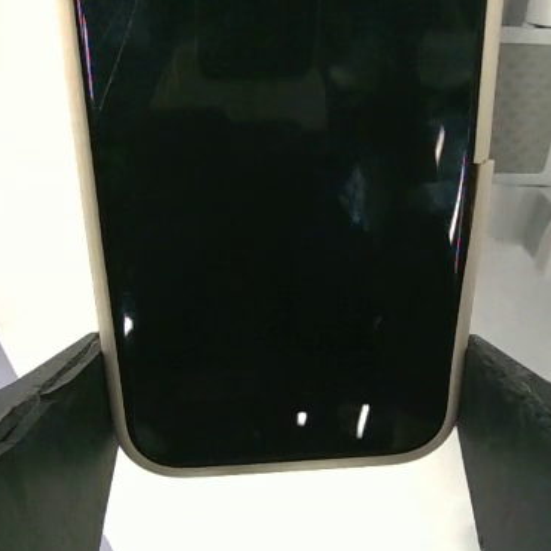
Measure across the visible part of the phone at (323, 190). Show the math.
Actual span ≈ 6.9 cm
Endpoints: (86, 190), (486, 190)
Apparent span = 486 − 86 = 400 px
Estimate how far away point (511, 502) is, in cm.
10.6
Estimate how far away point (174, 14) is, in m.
0.100
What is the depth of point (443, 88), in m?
0.105
